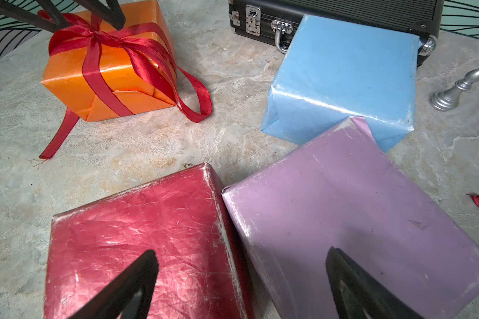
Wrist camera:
Would it be wrong to say the part of the red box seen at [167, 216] is in the left half of the picture?
Answer:
no
Which direction in the camera image, right or left, would you advise sending the gripper so it ends up nearer the red ribbon seen at [80, 35]?
Answer:
left
